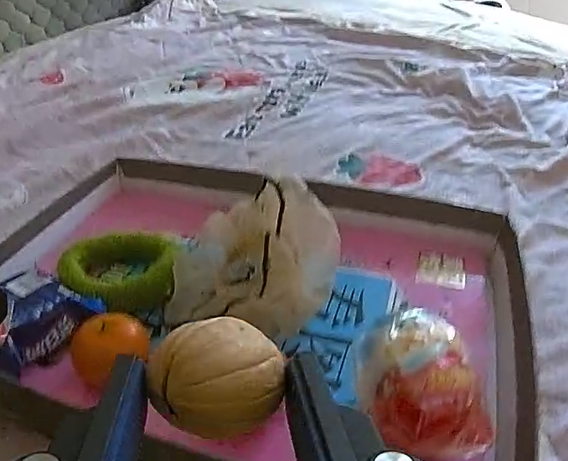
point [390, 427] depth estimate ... 7 inches
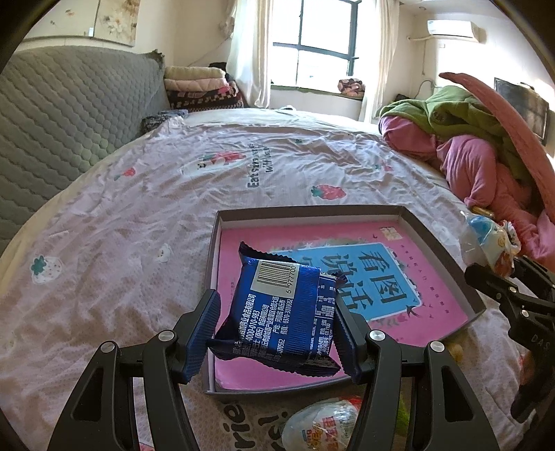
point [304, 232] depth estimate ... 12 inches
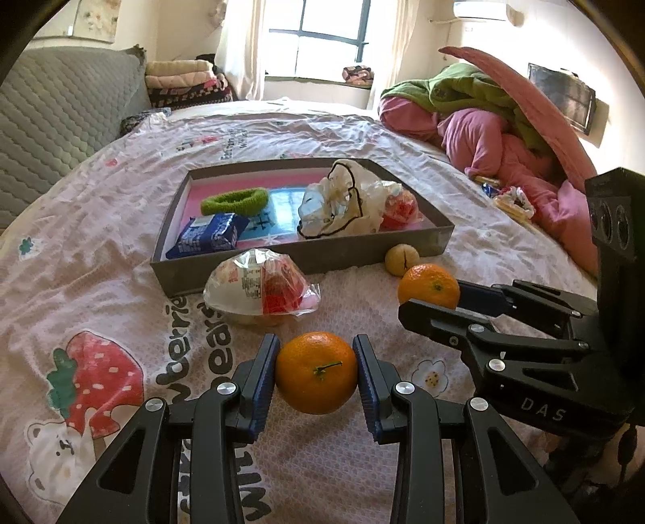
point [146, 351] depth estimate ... 5 inches
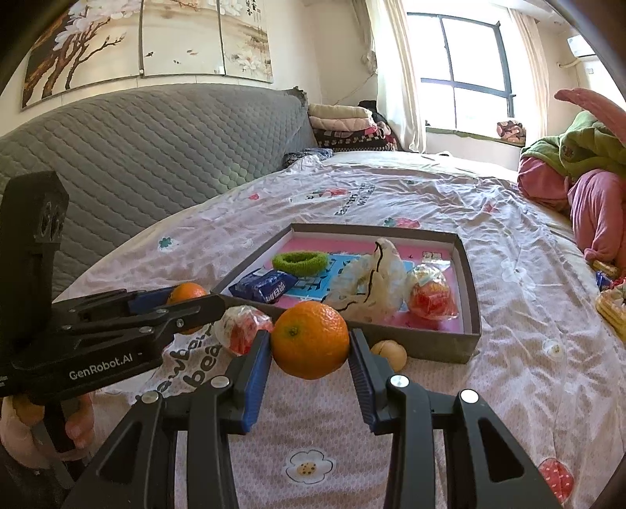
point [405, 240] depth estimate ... 15 inches
